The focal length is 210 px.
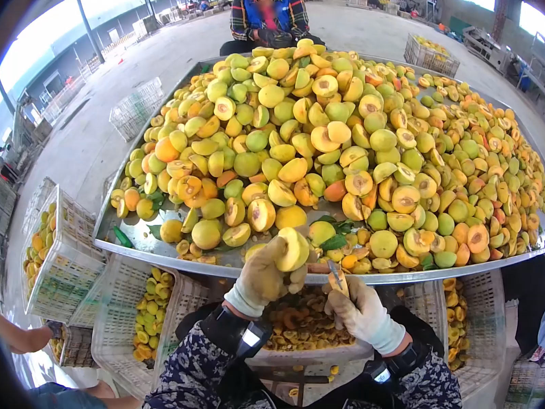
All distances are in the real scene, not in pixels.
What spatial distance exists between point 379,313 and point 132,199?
652mm

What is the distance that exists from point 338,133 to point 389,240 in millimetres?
254

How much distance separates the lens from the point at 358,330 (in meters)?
0.227

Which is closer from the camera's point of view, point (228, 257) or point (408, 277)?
point (408, 277)

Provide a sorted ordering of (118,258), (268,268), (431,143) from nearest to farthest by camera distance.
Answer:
(268,268)
(431,143)
(118,258)

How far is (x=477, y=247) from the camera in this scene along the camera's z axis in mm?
312

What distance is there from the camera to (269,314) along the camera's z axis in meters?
0.638

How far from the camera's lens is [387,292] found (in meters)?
0.714

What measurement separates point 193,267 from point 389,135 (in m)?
0.510

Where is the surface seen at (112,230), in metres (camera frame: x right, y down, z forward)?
(-0.521, 0.079, 0.527)

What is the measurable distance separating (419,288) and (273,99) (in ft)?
2.598

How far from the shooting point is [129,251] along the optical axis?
0.431m

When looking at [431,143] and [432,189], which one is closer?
[432,189]

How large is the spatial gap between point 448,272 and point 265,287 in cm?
39.2

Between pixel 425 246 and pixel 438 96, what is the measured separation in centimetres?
83.8

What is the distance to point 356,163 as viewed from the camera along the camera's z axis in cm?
42.4

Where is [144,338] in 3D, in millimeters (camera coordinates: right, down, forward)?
(-577, 579, 647)

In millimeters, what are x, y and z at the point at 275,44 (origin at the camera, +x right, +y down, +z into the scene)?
(0, -793, 812)

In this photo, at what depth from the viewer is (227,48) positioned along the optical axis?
0.971m

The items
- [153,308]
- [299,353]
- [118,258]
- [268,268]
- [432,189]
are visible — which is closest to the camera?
[268,268]

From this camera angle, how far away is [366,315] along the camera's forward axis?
0.229 meters

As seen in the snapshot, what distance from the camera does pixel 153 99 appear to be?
4.411 ft
